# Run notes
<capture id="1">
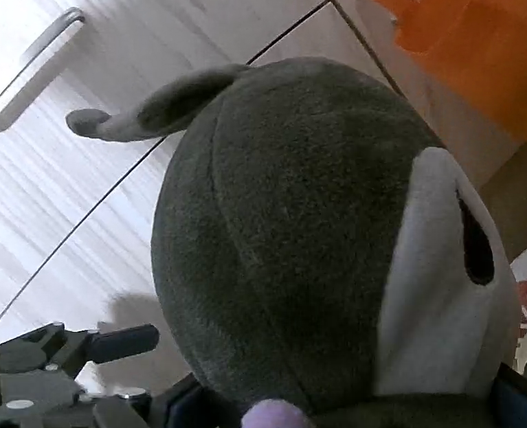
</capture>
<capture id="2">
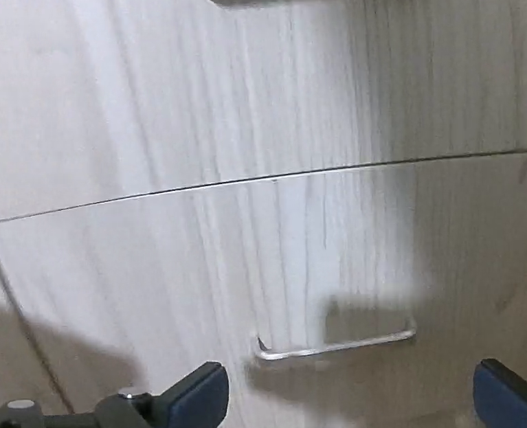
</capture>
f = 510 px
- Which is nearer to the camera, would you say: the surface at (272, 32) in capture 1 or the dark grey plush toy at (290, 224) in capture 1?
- The dark grey plush toy at (290, 224) in capture 1
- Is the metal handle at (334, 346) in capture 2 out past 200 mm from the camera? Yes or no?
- Yes
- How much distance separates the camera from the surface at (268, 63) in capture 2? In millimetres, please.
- 283 mm
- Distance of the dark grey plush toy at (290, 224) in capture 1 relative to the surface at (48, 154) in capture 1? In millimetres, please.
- 307 mm
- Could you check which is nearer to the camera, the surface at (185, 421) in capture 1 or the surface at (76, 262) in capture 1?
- The surface at (185, 421) in capture 1
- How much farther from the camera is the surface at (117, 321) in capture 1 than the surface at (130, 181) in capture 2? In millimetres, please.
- 72 mm
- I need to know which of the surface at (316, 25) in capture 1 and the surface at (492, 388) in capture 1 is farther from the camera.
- The surface at (316, 25) in capture 1
